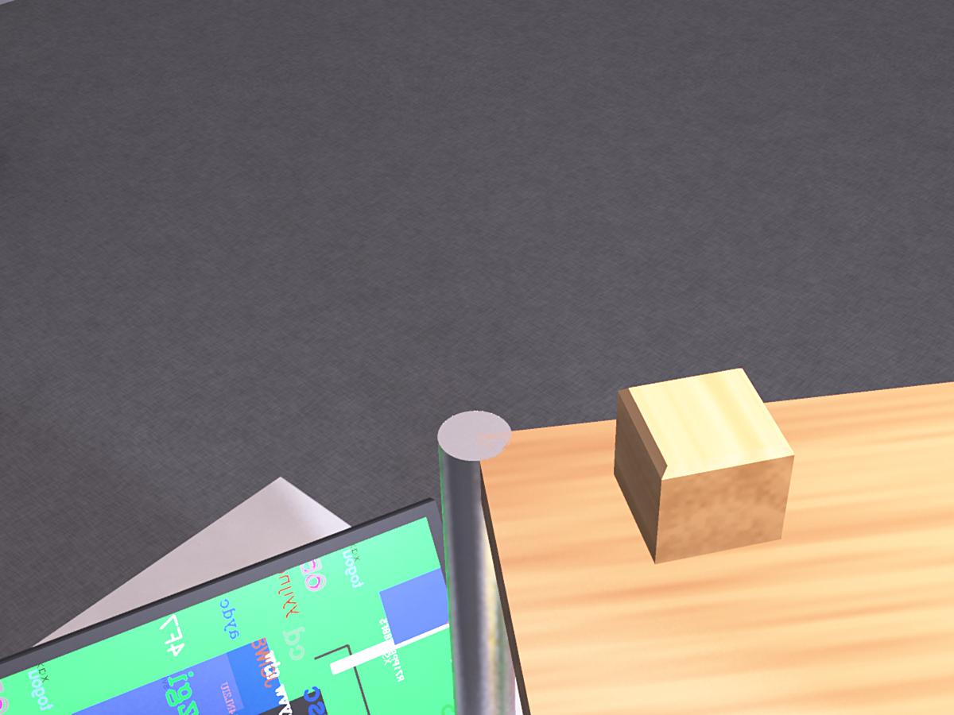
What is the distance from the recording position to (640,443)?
0.235 m

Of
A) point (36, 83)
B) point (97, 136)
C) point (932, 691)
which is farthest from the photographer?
point (36, 83)

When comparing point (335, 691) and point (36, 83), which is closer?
point (335, 691)

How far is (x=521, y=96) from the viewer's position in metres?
3.002

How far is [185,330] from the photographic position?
2.388 m

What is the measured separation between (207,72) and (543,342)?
4.050 feet

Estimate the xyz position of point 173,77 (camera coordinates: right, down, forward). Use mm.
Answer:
(-682, -630, 3113)

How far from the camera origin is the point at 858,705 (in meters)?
0.217

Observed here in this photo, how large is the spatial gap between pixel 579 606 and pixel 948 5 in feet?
11.048

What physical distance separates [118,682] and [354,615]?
0.470 feet

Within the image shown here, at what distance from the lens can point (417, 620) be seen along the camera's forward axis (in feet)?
2.828

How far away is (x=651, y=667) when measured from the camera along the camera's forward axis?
0.223 meters

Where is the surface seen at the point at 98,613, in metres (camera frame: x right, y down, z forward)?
(-0.285, 0.193, 1.044)

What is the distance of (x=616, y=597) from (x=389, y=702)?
65.2cm

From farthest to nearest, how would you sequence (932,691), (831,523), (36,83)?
(36,83) > (831,523) > (932,691)

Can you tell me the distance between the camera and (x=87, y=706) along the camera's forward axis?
789 millimetres

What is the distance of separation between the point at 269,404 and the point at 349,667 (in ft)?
4.624

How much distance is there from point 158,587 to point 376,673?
10.93 inches

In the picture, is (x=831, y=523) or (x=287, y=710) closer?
(x=831, y=523)

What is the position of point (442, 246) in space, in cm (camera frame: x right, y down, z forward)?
(-6.4, -20.5, 256.4)

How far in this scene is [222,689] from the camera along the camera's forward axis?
81.8 cm

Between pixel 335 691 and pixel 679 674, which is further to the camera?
pixel 335 691

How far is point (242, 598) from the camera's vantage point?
81.9cm
